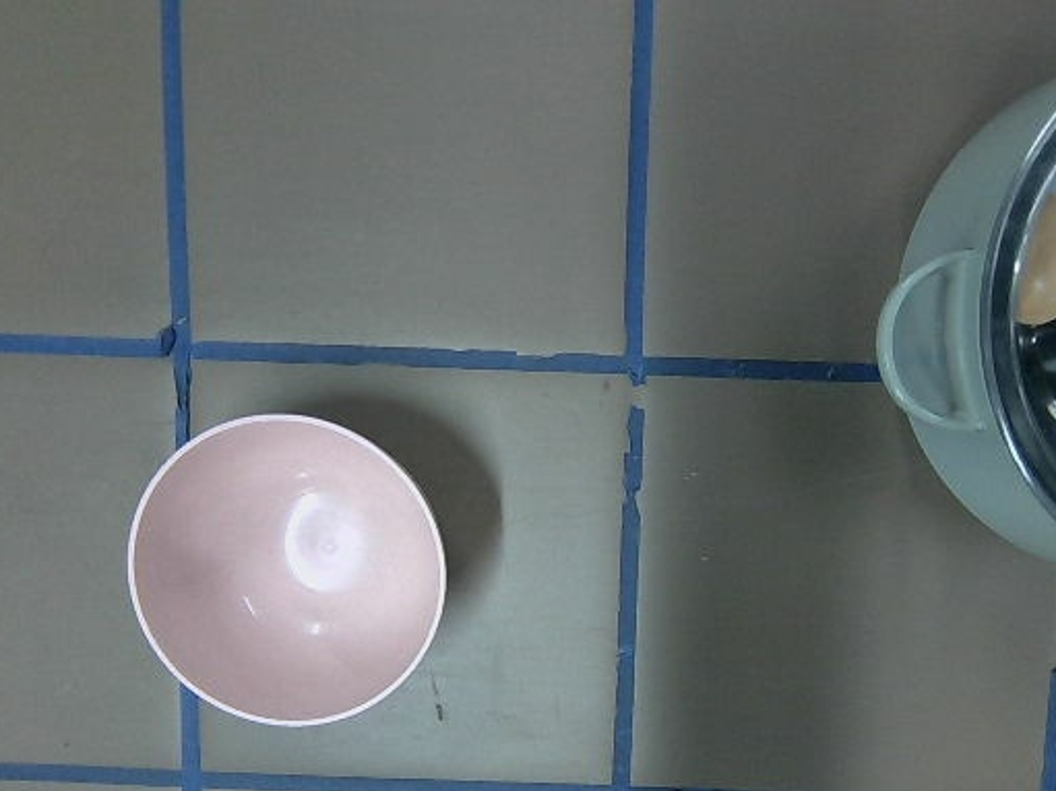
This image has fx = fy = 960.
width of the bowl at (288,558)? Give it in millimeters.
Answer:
147 millimeters
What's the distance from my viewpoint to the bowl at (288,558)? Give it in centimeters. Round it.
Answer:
51 centimeters
